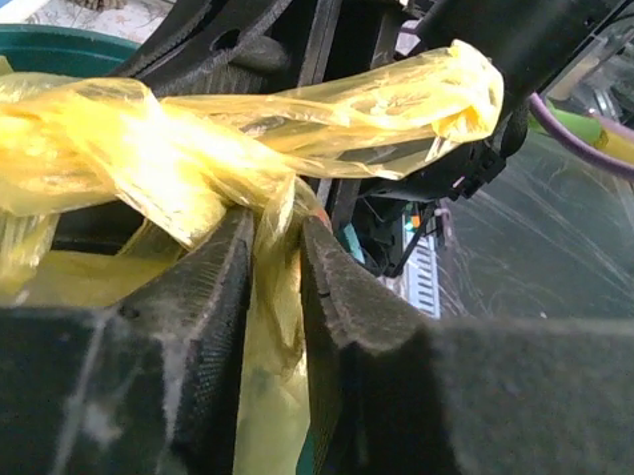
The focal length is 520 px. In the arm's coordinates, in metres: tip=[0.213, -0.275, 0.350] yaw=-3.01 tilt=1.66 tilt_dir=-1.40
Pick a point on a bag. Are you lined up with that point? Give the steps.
Bag: pixel (277, 290)
Going straight down, the gripper lands at: (274, 218)
Offset right in the picture: about 0.001 m
Offset up in the picture: about -0.025 m
Picture right, in the arm's axes = (cos(yaw), sin(yaw)) = (cos(-3.01), sin(-3.01)) = (-0.991, -0.131)
Picture up, in the arm's axes = (-sin(yaw), cos(yaw)) = (0.131, -0.991)
Move = offset right * picture right + offset up * picture up = 0.001 * (-0.991, -0.131) + (-0.025) * (0.131, -0.991) = (-0.004, 0.025) m
Goal = tip + move = (0.213, -0.275) + (-0.004, 0.025) = (0.209, -0.250) m
Distance to move = sqrt((-0.004)^2 + 0.025^2) = 0.025 m
Lined up (within 0.02 m)? 0.025 >= 0.02, so no
